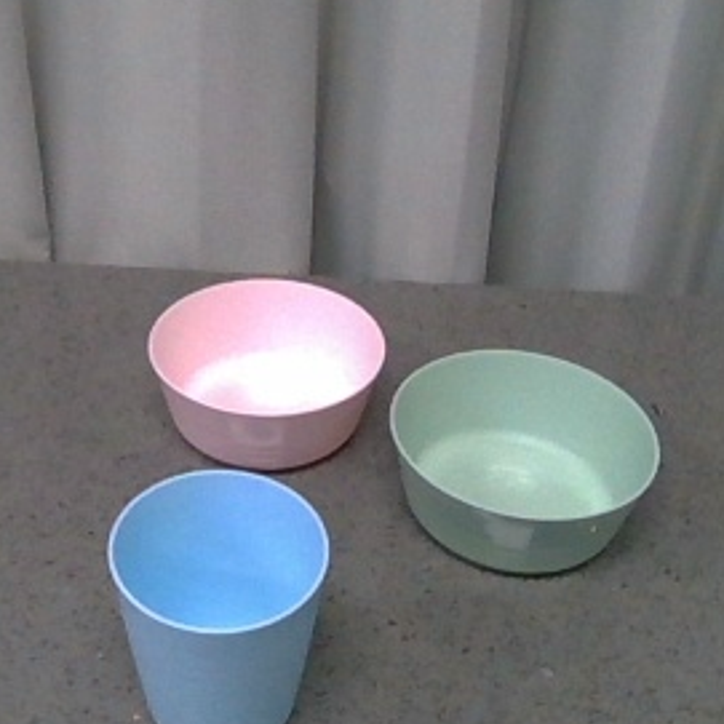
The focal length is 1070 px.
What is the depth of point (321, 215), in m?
0.699
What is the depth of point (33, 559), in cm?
47.2
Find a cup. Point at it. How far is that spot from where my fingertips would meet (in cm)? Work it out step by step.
Where the fingertips would meet: pixel (312, 513), depth ≈ 10.0 cm
Cup: pixel (217, 554), depth ≈ 41.3 cm
Forward = object depth − fingertip depth = 41.3 − 10.0 = 31.3 cm
Right of the fingertips ≈ -1.2 cm
Down from the fingertips ≈ 8.6 cm
Total distance = √(forward² + right² + down²) = √(31.3² + (-1.2)² + 8.6²) = 32.5 cm
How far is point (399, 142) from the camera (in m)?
0.649
